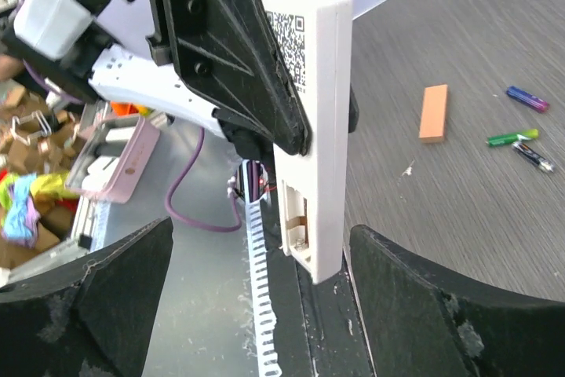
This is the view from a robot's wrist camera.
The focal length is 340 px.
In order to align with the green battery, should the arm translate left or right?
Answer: right
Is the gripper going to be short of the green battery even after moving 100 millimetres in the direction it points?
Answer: Yes.
